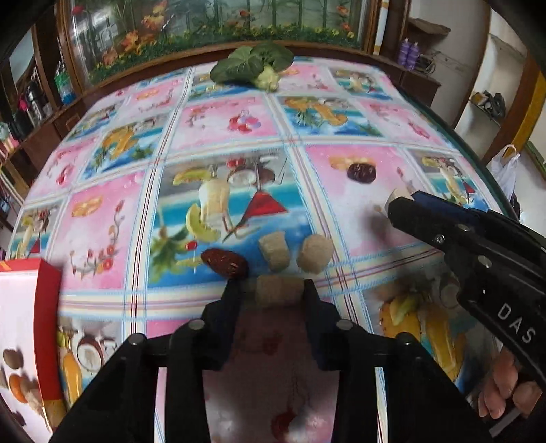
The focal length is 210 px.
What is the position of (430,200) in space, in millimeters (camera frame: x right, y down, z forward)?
(100, -19, 103)

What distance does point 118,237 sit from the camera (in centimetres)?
14.5

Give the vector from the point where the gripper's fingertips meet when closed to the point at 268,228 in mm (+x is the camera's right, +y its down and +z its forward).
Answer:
(-2, -36, 22)

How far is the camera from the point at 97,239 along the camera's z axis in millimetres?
143

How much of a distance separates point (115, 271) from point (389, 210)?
0.20 metres

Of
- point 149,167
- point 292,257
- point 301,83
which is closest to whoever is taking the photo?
point 292,257

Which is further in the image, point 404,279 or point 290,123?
point 290,123

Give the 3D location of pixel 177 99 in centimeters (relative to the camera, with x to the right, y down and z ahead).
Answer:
(-16.2, -22.8, 28.8)

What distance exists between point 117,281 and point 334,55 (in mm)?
1370

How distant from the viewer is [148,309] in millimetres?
116

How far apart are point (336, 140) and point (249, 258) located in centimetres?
16.7

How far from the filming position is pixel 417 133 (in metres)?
0.25

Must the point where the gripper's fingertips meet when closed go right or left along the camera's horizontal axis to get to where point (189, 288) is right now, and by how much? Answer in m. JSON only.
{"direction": "left", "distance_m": 0.053}

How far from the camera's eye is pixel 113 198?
168 millimetres

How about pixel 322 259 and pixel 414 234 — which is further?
pixel 322 259

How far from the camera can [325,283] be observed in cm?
13.0

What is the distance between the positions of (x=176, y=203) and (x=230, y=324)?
11.9 cm

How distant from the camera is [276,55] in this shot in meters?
0.27

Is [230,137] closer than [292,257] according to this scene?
No

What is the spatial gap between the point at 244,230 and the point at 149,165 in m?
0.14

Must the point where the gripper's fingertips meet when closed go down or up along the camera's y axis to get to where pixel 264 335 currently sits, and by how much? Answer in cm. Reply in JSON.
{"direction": "down", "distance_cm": 2.7}

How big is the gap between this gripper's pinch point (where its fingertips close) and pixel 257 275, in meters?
0.01

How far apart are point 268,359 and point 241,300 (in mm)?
40

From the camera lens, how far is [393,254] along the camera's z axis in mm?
142

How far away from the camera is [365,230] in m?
0.15

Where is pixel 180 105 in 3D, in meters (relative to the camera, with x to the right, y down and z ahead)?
(-0.144, -0.199, 0.271)

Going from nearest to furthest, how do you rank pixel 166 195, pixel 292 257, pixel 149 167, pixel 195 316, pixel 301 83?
pixel 195 316
pixel 292 257
pixel 166 195
pixel 149 167
pixel 301 83
